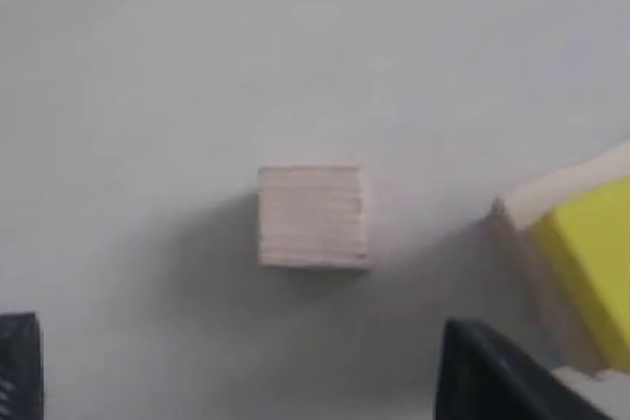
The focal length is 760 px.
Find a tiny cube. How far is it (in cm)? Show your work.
Position in the image: (313, 227)
Edges: (259, 217), (364, 217)
Apparent span = 364 - 259 = 105 px
Actual span ≈ 5.0 cm
Distance from the camera = focal length · actual span / apparent span = 760 · 5.0 / 105 = 36.2 cm
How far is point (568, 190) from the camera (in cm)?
30.3
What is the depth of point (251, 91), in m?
0.430
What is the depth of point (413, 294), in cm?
38.8
